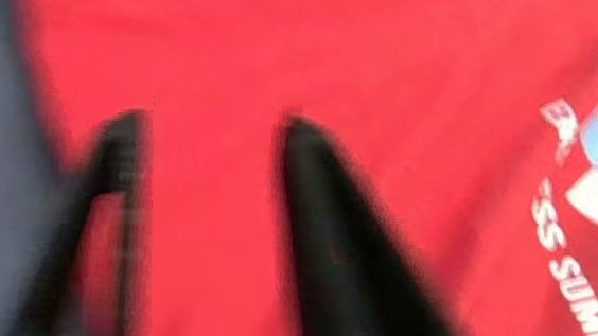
Looking at this photo, would you say the spot at pixel (277, 82) is nearer to the camera than the spot at pixel (584, 315)?
Answer:
Yes.
The spot at pixel (210, 292) or the spot at pixel (529, 180): which one is farther away from the camera? Use a full sentence.
Answer:
Out of the spot at pixel (210, 292) and the spot at pixel (529, 180), the one further from the camera is the spot at pixel (529, 180).
10 centimeters — is the spot at pixel (159, 66) closer than that to the camera?
Answer:
No.
